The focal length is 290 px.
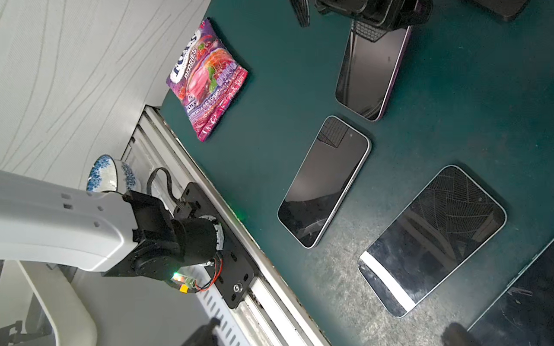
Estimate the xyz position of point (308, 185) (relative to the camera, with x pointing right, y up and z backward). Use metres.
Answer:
(0.043, -0.015, -0.369)

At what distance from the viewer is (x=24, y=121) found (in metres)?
0.559

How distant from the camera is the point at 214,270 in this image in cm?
44.5

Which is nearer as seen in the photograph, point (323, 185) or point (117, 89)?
point (323, 185)

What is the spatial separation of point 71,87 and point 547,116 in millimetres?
676

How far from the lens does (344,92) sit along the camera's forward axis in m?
0.345

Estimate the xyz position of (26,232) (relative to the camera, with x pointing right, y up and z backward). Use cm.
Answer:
(-19.0, -4.3, -26.6)

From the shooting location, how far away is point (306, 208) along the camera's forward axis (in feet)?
1.205

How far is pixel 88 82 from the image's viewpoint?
1.880 feet

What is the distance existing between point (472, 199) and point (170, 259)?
336 millimetres

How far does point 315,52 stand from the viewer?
1.280 ft

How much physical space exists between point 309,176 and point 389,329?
0.607 feet

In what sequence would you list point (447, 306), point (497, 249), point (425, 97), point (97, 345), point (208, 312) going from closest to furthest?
point (497, 249) < point (447, 306) < point (425, 97) < point (208, 312) < point (97, 345)

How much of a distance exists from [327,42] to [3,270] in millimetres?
891

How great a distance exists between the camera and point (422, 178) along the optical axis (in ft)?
0.927

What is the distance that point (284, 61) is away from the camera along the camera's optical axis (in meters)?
0.424

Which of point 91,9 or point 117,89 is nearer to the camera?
point 91,9

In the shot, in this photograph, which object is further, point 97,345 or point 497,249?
point 97,345

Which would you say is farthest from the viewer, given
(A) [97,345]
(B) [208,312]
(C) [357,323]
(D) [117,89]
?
(A) [97,345]

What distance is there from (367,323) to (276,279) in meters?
0.132

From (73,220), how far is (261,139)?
228mm

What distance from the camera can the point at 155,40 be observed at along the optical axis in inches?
23.21

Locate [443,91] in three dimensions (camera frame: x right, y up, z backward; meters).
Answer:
(0.172, 0.079, -0.277)
